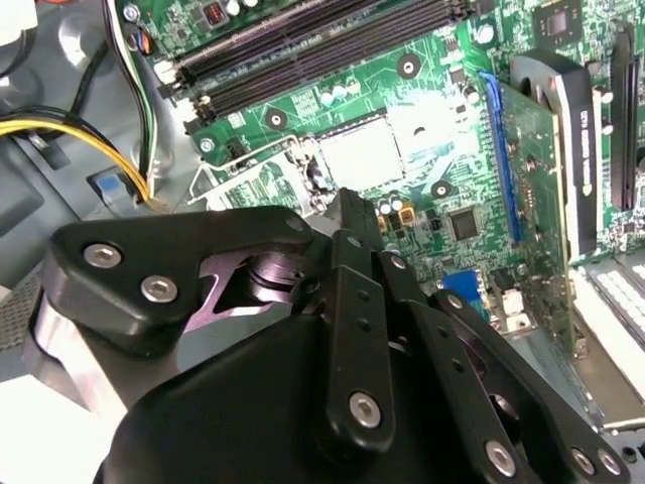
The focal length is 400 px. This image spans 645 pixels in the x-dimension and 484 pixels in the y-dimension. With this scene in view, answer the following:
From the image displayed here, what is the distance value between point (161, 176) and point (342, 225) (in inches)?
6.28

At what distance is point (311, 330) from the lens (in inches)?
3.34

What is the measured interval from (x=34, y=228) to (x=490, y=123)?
0.899 feet

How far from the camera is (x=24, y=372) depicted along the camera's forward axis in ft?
0.42

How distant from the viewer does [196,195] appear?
231mm

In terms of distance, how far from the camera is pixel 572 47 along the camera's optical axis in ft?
0.64

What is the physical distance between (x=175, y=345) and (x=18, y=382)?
0.304ft

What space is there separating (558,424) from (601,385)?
0.514 feet

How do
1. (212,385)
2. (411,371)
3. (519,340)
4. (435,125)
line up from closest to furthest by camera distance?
(212,385)
(411,371)
(435,125)
(519,340)

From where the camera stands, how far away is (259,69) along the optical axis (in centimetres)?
20.2

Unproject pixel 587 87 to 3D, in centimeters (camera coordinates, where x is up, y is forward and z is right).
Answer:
(5.5, 14.2, 9.6)

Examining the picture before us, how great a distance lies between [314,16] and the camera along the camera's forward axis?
18.7cm

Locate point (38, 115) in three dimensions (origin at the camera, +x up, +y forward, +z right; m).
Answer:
(0.054, 0.172, -0.123)

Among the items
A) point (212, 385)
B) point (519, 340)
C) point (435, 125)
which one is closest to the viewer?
point (212, 385)

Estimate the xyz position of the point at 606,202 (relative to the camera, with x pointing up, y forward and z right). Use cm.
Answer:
(2.3, 24.2, 17.5)

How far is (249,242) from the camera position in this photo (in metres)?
0.10

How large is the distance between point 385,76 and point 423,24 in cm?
3.0

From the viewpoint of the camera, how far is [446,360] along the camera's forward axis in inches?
3.33

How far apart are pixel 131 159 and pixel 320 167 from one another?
0.389ft

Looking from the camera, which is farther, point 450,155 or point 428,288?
point 428,288

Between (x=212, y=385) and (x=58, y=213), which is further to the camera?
(x=58, y=213)

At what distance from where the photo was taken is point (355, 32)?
0.627 ft

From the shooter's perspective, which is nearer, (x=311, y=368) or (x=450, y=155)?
(x=311, y=368)
